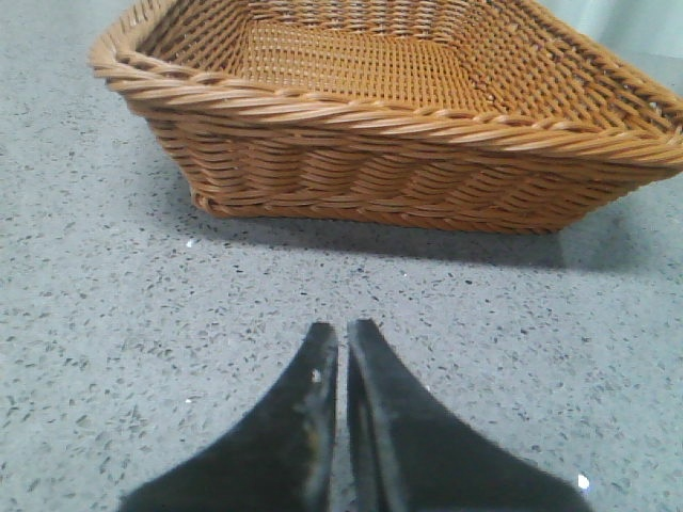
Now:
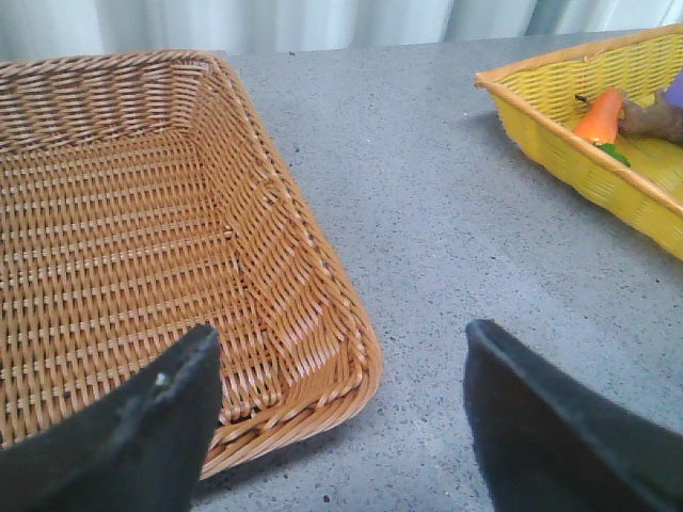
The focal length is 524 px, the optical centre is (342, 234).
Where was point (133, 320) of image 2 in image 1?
hidden
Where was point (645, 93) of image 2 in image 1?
out of view
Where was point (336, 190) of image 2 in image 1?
hidden
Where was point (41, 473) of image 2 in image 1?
on the gripper
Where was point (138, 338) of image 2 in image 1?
hidden
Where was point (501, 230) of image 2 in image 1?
out of view
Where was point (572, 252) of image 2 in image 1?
out of view
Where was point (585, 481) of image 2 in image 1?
on the gripper
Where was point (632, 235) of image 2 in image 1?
out of view
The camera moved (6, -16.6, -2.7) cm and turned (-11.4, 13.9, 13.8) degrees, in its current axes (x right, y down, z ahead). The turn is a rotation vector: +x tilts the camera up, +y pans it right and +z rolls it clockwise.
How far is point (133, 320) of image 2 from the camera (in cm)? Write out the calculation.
Same point in image 1: hidden, so can't triangulate
Depth by eye ≈ 30.7 cm
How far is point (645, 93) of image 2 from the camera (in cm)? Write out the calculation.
Same point in image 1: out of view, so can't triangulate
Depth by eye ≈ 57.6 cm
